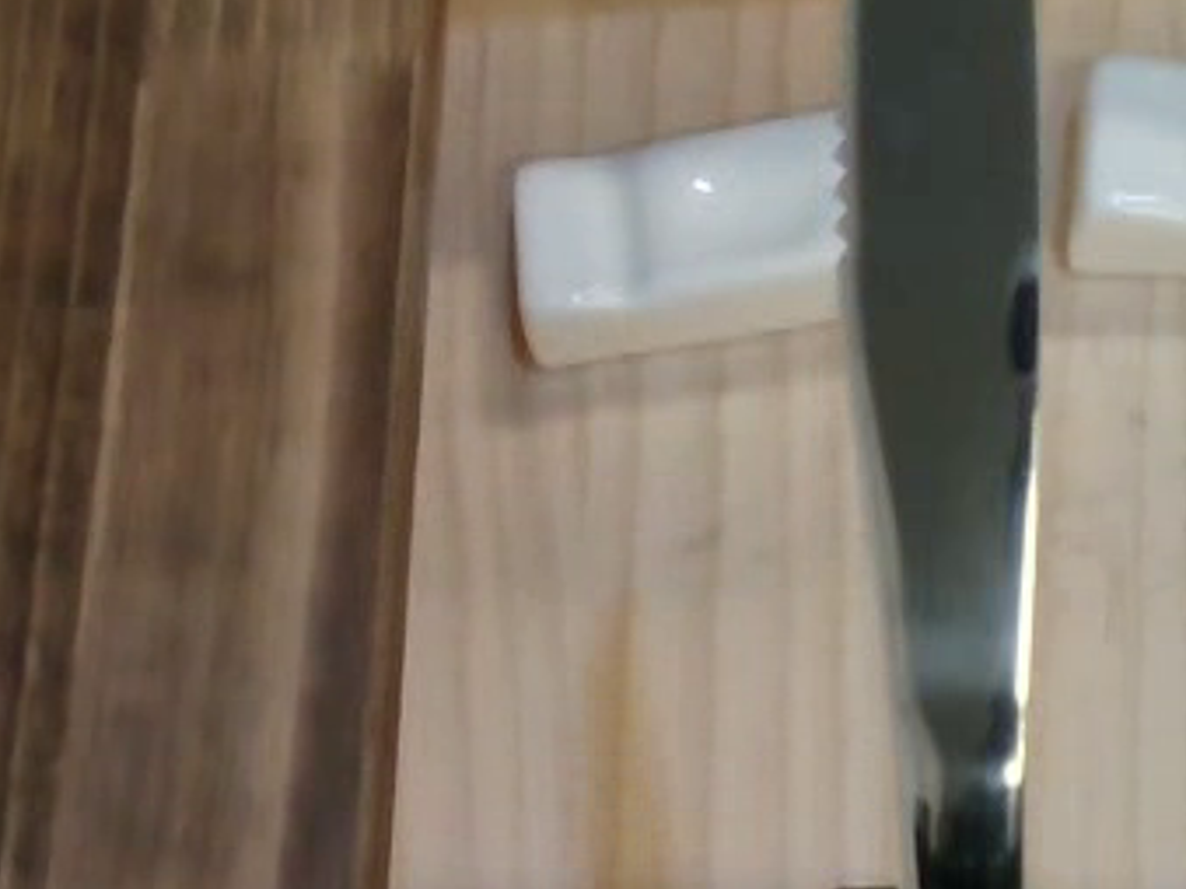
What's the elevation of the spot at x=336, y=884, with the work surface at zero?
roughly 0.0 centimetres
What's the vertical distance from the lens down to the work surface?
roughly 30.0 centimetres
